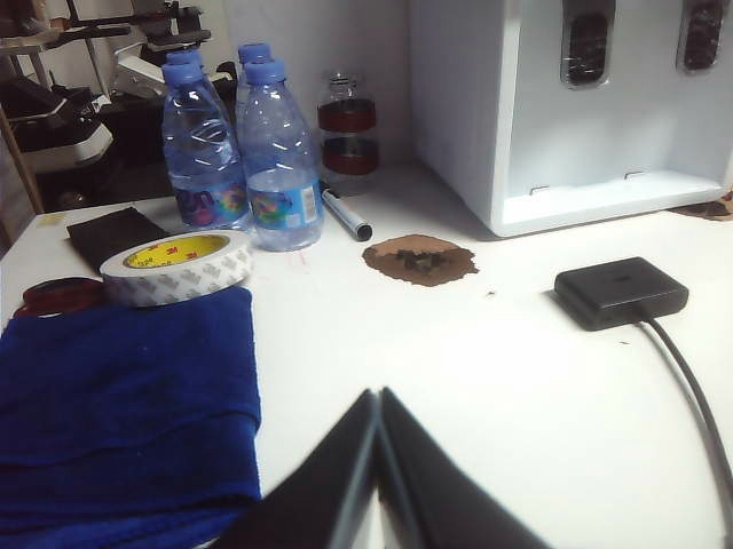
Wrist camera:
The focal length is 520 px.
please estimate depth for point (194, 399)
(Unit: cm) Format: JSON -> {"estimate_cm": 30.2}
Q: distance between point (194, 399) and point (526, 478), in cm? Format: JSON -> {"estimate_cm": 18.8}
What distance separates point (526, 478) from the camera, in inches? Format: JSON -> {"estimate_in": 10.4}
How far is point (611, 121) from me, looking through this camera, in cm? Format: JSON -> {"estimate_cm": 46.3}
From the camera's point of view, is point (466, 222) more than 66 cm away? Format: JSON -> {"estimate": false}
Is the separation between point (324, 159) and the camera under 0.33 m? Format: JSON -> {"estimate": false}
